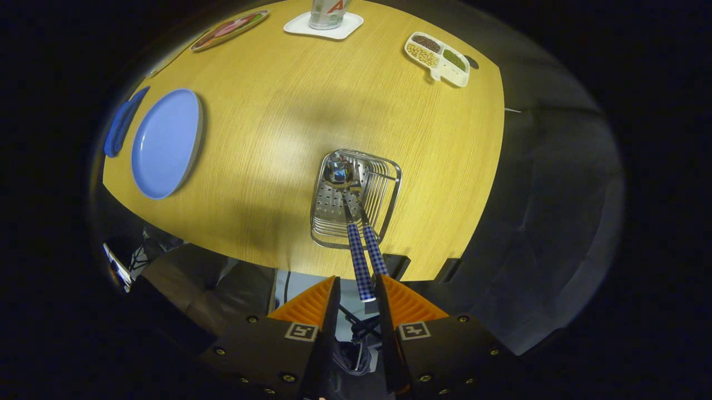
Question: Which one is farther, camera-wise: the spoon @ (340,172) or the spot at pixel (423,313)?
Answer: the spoon @ (340,172)

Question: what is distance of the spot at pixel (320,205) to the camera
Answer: 10.4in

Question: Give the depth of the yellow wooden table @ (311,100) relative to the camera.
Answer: 8.5in

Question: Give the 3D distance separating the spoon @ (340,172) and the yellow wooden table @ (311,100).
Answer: 5.3in

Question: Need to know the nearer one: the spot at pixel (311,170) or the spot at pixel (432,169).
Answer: the spot at pixel (311,170)

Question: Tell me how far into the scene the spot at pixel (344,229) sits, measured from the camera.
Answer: 11.3in

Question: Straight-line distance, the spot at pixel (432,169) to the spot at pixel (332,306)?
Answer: 11.4in

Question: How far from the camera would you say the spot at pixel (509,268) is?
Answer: 17.2in

